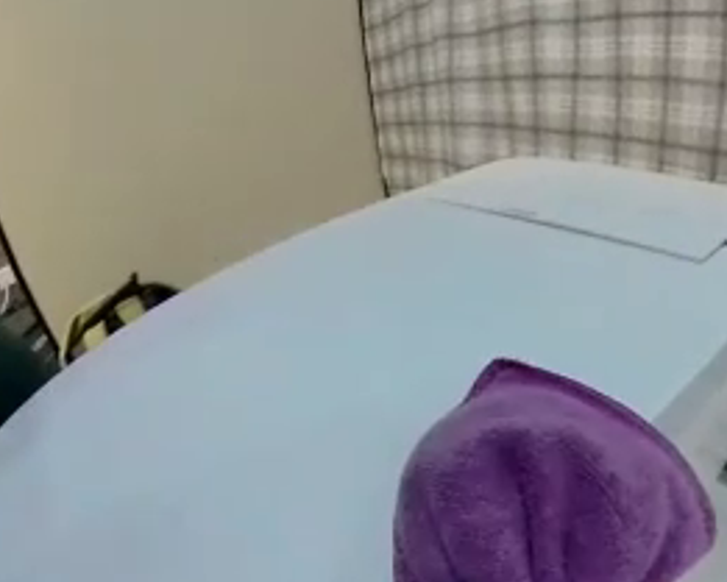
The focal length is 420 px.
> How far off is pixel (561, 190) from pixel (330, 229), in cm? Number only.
23.3
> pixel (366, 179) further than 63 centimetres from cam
Yes.
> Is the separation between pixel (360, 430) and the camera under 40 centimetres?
Yes.
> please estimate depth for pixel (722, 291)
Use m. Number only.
0.178
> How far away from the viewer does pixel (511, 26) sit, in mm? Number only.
638
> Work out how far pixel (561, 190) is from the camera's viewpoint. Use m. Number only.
0.387
